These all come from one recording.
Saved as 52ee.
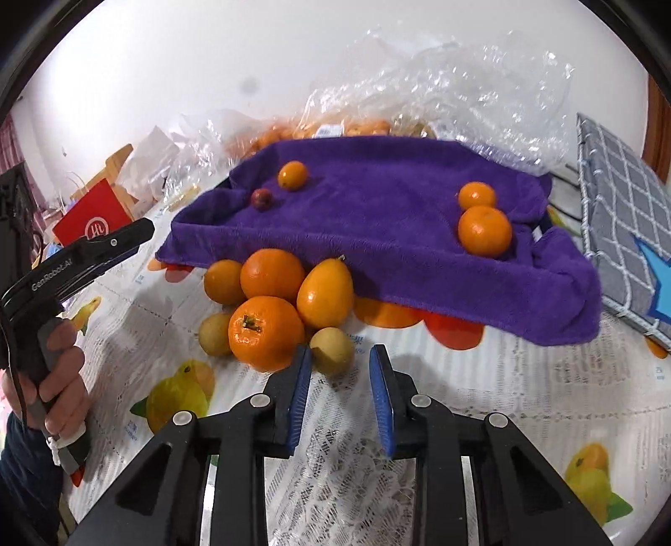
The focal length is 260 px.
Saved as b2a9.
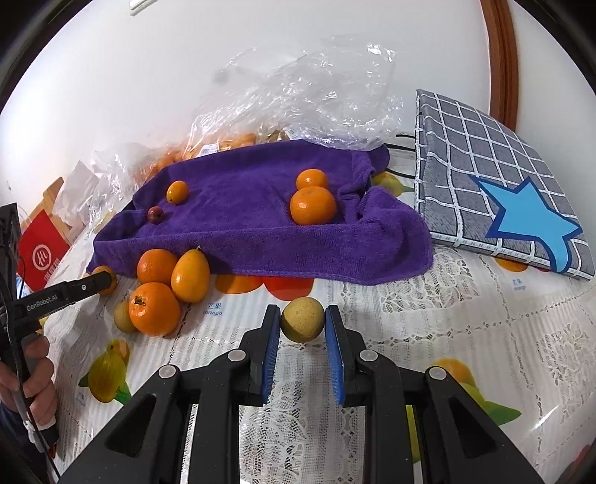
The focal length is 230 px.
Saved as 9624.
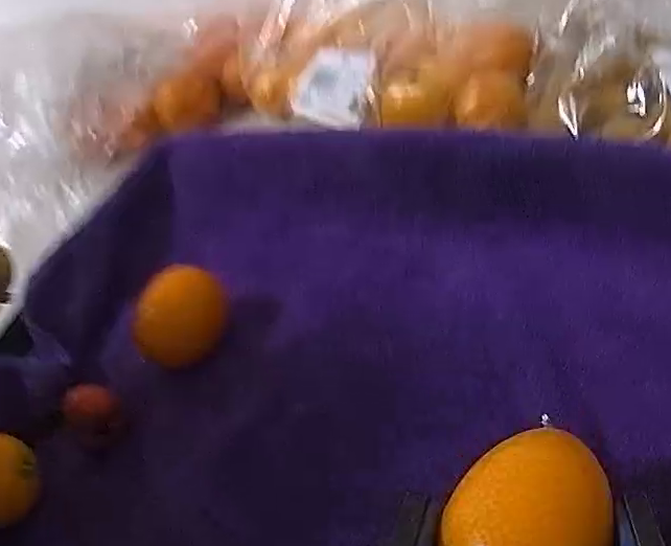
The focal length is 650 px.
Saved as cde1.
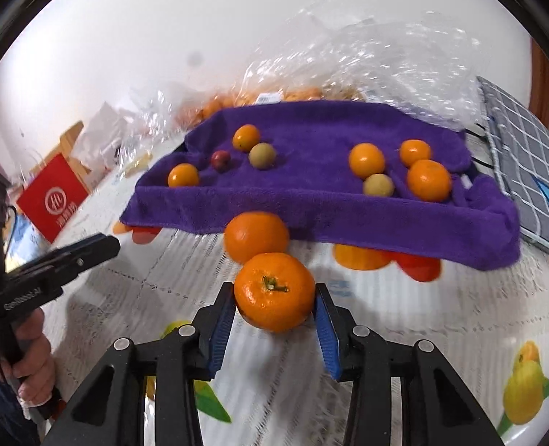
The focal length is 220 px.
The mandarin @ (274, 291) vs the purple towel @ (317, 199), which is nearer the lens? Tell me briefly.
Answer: The mandarin is the nearer one.
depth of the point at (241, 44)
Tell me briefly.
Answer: About 37.1 cm from the camera.
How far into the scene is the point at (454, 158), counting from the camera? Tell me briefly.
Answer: It's roughly 16.4 cm from the lens.
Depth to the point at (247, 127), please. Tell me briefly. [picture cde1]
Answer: Looks like 25.2 cm.
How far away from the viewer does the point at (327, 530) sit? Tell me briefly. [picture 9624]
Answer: 16.0 cm from the camera.
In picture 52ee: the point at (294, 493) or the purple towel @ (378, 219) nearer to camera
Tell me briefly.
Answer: The point at (294, 493), it seems.
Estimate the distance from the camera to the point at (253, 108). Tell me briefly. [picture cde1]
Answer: 30.5 cm, roughly.
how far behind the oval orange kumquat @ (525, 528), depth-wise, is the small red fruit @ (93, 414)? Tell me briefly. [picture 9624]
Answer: 10.6 cm behind.
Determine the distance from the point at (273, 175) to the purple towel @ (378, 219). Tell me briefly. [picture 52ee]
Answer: I'd say 18.3 cm.
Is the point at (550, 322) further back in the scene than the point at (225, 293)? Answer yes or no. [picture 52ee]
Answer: No.
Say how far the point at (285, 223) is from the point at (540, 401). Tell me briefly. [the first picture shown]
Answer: ~23.9 cm
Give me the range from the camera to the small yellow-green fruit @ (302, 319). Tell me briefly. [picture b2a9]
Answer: Depth: 10.8 cm.
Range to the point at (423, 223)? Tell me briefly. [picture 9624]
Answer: The camera is 23.1 cm from the point at (423, 223).
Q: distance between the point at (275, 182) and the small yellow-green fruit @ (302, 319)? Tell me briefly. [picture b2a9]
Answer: About 21.1 cm apart.
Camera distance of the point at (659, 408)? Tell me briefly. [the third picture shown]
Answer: That's 14.9 cm.
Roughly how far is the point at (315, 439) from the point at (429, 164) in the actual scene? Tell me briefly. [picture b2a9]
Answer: 26.9 cm
